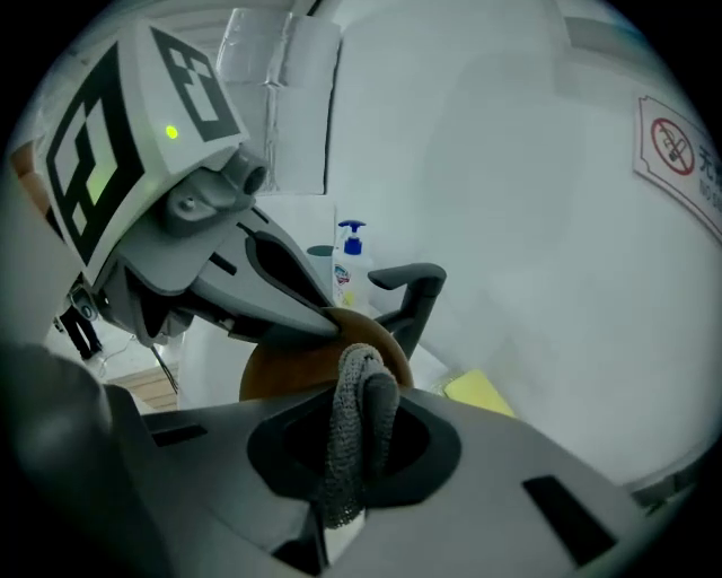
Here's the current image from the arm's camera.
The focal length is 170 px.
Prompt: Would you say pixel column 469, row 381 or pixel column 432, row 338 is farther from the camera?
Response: Pixel column 432, row 338

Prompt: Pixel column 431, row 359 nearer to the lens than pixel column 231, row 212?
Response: No

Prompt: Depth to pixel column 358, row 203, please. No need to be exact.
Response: 16 inches

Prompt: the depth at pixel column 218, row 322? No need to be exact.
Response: 3 inches

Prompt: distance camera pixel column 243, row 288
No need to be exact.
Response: 3 inches

